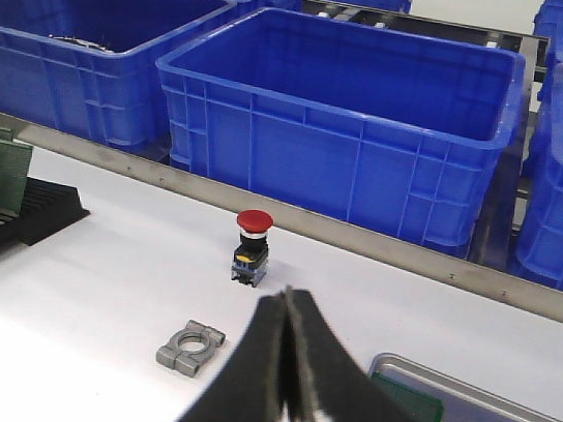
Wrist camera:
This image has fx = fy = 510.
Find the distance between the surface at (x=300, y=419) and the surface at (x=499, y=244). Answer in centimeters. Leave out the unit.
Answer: 55.4
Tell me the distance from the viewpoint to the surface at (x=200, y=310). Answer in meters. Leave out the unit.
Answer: 0.498
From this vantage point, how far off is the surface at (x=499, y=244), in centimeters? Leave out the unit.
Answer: 57.8
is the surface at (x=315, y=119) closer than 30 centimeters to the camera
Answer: No
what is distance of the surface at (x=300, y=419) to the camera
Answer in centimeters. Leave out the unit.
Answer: 8.0
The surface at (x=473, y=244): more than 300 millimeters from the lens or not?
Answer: Yes
